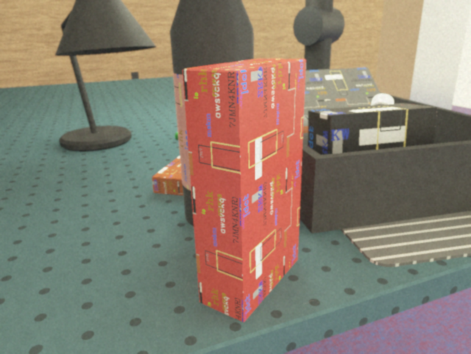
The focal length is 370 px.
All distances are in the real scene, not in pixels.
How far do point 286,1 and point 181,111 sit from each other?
14.241ft

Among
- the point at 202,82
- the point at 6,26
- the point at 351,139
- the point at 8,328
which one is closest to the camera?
the point at 202,82

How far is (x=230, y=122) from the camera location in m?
0.203

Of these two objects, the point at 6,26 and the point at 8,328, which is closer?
the point at 8,328

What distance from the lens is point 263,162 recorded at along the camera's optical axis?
0.763ft

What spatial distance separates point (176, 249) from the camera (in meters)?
0.338

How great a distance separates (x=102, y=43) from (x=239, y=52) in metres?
0.265

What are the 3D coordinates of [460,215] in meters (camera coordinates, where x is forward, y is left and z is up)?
(0.379, -0.231, -0.040)

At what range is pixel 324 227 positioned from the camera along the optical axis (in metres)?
0.354

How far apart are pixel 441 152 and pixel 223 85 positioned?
0.258 m

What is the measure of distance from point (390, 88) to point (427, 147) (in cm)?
281.2

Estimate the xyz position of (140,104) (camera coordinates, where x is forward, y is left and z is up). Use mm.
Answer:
(1052, 271, 206)

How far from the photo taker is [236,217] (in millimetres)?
223

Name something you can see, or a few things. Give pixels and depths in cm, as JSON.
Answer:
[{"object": "box", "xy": [244, 176], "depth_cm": 21.6}]

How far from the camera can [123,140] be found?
2.161ft

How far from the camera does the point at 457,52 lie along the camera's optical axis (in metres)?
2.743

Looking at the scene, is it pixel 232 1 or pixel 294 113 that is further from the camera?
pixel 232 1

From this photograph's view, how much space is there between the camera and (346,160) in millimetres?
333
